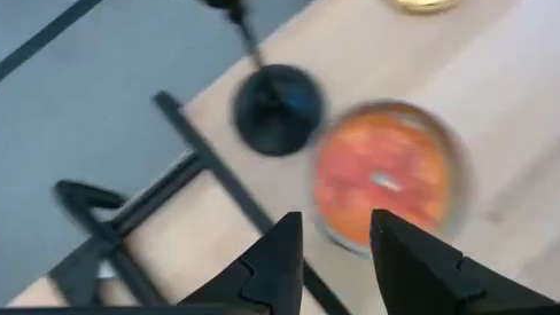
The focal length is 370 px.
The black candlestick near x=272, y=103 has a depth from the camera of 26.1 cm.
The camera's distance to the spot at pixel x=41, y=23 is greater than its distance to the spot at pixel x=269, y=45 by 128.6 cm.
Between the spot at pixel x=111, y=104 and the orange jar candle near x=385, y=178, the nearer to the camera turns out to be the orange jar candle near x=385, y=178.
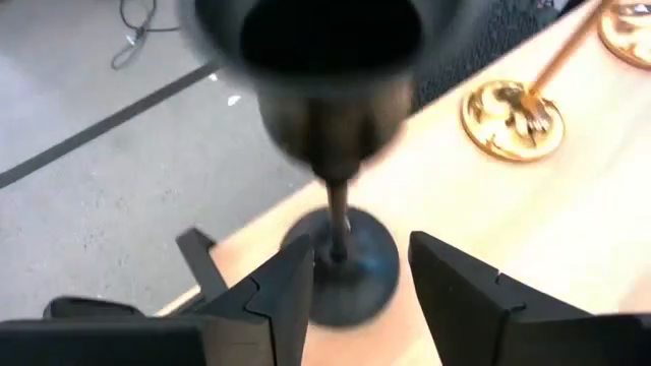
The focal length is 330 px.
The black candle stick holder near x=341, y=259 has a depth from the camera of 16.7 cm.
